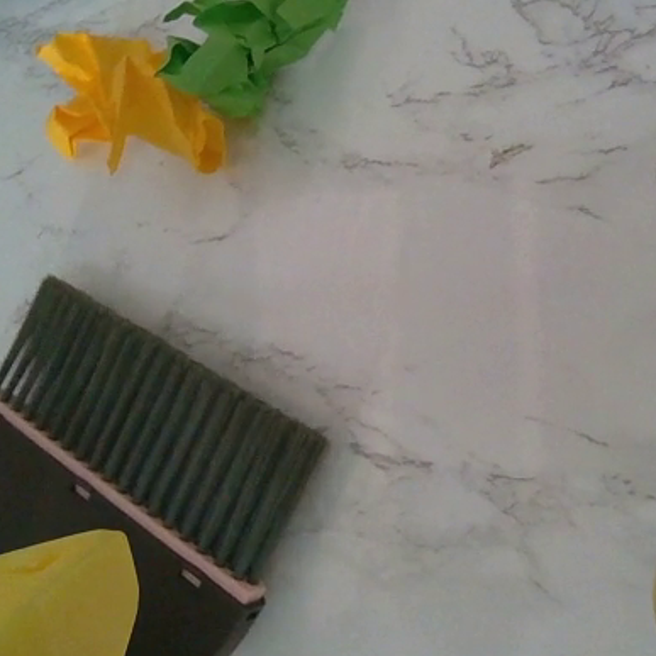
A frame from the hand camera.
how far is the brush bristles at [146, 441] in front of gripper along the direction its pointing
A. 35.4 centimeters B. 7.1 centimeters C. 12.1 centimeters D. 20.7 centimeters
C. 12.1 centimeters
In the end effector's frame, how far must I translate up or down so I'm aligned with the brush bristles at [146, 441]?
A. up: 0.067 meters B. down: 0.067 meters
B. down: 0.067 meters
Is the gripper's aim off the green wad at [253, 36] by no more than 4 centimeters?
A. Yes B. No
B. No
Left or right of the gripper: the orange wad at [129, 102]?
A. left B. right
A. left
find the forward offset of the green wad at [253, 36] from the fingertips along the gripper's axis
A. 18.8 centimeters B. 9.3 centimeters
A. 18.8 centimeters
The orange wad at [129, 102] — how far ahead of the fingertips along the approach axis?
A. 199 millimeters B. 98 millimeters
A. 199 millimeters
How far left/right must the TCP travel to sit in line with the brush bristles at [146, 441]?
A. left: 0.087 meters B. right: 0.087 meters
A. left: 0.087 meters
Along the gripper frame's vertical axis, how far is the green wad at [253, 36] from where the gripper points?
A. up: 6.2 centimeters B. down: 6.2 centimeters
A. up: 6.2 centimeters
